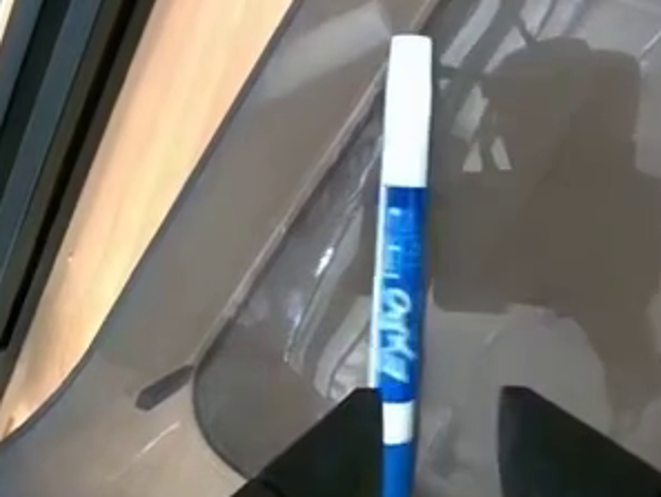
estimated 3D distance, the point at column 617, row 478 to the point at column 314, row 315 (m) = 0.114
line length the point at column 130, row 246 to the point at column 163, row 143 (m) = 0.028
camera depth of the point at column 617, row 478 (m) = 0.071
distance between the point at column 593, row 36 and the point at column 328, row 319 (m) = 0.088
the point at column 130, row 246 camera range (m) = 0.189
